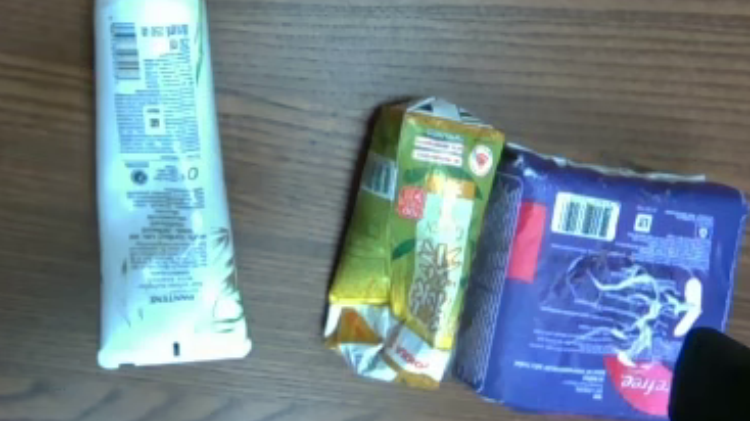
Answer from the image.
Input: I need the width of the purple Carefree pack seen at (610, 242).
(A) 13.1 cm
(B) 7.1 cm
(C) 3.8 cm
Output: (A)
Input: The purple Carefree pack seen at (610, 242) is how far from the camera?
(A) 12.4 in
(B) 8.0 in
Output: (A)
